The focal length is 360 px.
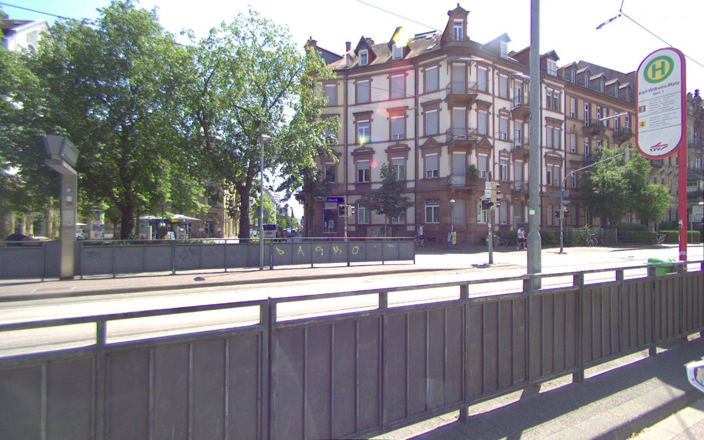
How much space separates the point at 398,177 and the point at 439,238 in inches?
253

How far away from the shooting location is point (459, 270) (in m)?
12.1

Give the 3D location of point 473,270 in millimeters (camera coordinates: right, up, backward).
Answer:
(4018, -1557, -12169)

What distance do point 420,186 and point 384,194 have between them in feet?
15.6

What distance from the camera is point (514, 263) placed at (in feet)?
47.8

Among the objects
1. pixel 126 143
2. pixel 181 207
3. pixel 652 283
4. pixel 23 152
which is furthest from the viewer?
pixel 181 207

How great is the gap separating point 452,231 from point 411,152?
8.75 m

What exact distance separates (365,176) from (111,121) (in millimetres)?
25243

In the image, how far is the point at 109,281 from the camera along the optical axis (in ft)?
28.2

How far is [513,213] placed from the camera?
3370cm

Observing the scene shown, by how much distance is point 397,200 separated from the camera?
93.3 feet

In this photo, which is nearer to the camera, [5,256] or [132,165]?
[5,256]

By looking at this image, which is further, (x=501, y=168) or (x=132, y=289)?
(x=501, y=168)

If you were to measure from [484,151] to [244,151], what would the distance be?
820 inches

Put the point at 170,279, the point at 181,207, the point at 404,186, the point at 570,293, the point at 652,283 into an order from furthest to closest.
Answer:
the point at 181,207 > the point at 404,186 > the point at 170,279 > the point at 570,293 > the point at 652,283

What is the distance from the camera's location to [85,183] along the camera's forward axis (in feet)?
58.8

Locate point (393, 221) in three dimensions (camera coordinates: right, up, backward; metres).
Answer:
(3.55, 0.11, -32.59)

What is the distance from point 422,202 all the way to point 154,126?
20988 mm

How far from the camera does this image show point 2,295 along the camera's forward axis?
23.3 feet

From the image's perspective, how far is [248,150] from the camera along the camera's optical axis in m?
17.5

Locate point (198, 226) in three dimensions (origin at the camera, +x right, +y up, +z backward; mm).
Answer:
(-27110, -566, -62715)

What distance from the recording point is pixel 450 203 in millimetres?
30078

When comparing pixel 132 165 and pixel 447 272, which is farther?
pixel 132 165
